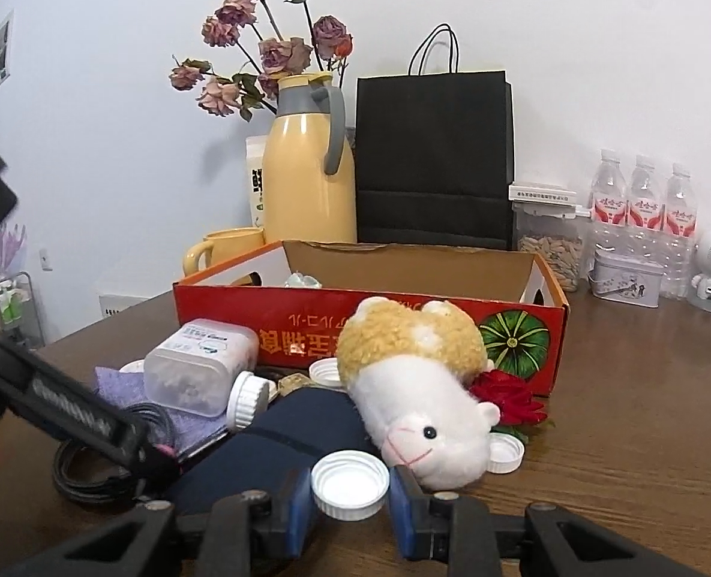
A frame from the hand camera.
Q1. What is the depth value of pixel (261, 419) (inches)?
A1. 9.6 inches

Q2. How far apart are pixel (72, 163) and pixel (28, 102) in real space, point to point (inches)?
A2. 19.1 inches

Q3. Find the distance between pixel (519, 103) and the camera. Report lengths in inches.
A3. 27.1 inches

